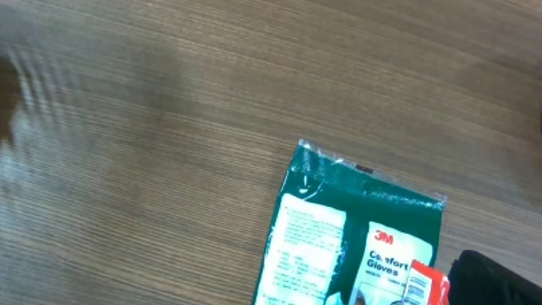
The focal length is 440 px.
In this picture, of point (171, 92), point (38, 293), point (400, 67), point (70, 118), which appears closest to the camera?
point (38, 293)

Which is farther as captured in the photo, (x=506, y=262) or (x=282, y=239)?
(x=506, y=262)

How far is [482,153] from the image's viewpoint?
1.368 feet

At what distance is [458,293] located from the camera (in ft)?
0.305

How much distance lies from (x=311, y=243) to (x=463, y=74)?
0.751ft

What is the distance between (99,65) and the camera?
1.139 feet

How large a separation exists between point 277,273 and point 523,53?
337 mm

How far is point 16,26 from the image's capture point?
336 millimetres

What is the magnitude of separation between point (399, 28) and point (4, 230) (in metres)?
0.384

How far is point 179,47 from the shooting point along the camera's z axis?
1.208 ft

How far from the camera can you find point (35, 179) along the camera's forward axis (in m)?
0.314

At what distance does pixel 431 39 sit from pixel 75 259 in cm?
37.3

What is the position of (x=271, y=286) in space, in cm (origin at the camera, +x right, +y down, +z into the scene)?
(-0.1, 9.7, 32.7)

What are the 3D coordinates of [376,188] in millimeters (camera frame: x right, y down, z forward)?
(85, 29, 372)

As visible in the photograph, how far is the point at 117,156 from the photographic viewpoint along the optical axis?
334 mm

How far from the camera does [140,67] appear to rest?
355mm

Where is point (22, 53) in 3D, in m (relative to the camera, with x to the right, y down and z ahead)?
(-0.204, -0.081, 0.333)

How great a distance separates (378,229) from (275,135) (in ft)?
0.363

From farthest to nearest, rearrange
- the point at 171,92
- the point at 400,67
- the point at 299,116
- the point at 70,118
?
the point at 400,67
the point at 299,116
the point at 171,92
the point at 70,118

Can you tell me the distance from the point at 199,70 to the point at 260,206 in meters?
0.126

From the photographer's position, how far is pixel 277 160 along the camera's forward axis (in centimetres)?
36.6

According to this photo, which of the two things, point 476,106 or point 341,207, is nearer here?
point 341,207

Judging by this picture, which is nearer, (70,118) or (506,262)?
(70,118)
